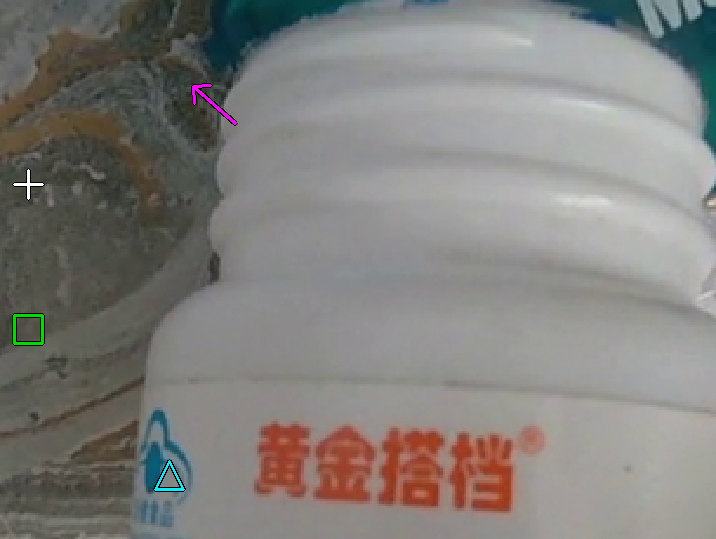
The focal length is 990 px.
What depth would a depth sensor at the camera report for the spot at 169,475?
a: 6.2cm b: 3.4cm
a
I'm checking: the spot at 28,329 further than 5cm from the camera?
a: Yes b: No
a
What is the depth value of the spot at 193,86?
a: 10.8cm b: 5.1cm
a
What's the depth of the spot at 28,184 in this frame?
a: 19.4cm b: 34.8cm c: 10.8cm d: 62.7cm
c
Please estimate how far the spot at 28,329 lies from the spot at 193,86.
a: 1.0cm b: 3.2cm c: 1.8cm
b
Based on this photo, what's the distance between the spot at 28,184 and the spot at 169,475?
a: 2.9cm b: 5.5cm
b
